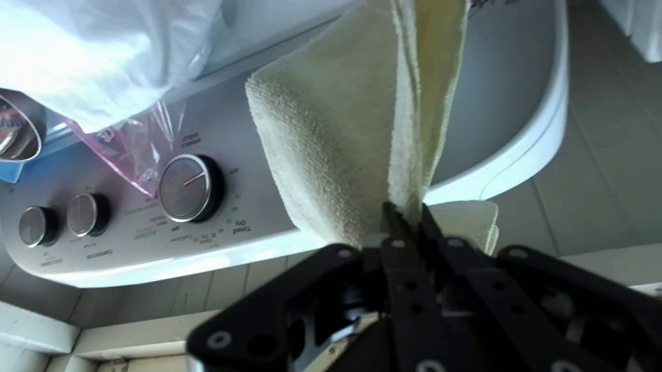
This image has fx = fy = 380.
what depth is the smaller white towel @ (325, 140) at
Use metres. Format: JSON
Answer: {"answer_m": 0.196}
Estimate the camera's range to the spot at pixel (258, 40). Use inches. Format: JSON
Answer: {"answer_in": 13.9}
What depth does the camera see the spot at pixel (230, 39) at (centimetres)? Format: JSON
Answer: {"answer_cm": 35.0}
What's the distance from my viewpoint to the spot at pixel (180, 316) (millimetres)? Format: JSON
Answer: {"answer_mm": 638}
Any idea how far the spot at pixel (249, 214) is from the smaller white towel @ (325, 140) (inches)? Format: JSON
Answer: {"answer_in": 7.1}
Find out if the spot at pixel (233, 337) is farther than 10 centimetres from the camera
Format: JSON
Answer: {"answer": false}
